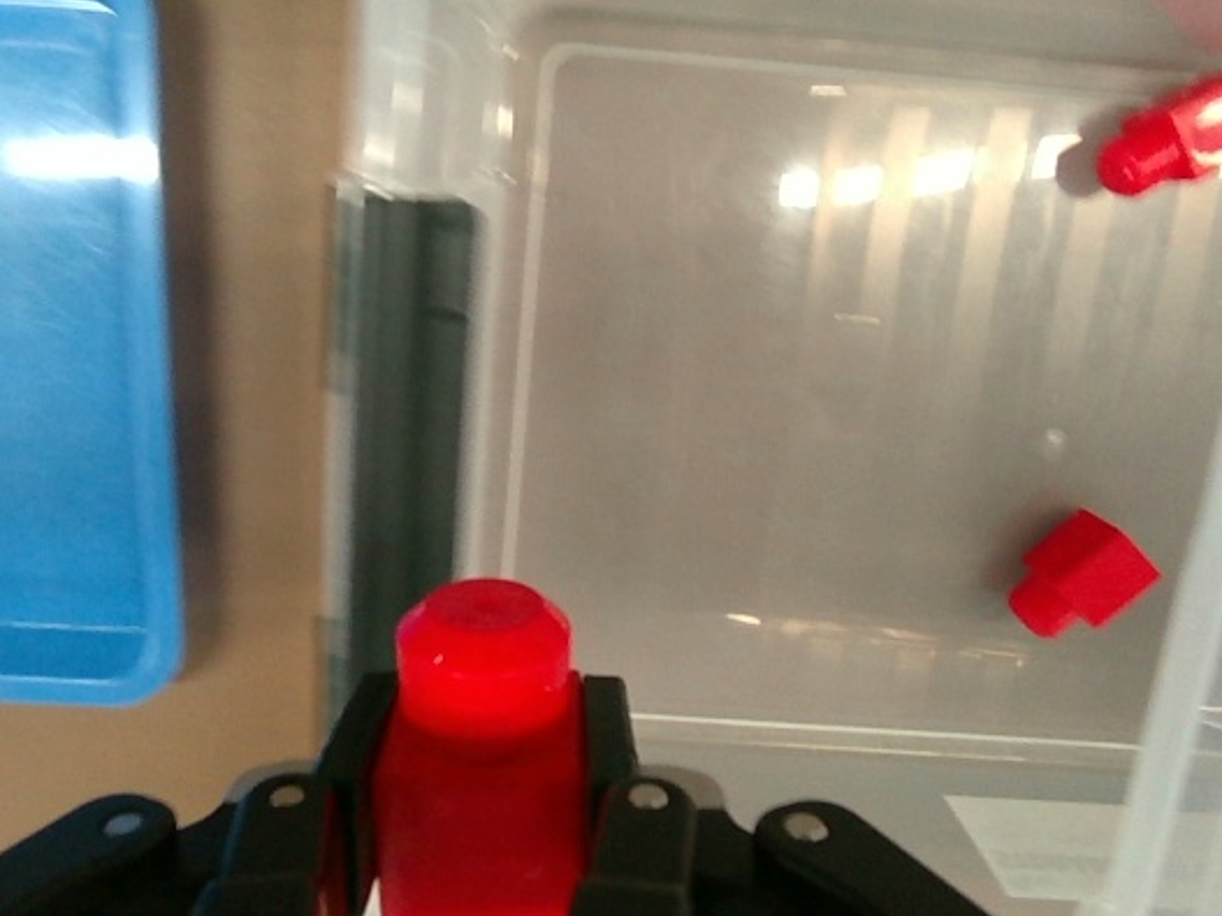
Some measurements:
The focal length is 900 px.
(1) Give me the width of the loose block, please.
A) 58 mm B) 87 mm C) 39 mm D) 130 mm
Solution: A) 58 mm
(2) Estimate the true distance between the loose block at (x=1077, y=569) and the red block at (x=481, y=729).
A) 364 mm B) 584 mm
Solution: A) 364 mm
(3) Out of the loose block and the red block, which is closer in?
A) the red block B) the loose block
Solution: A) the red block
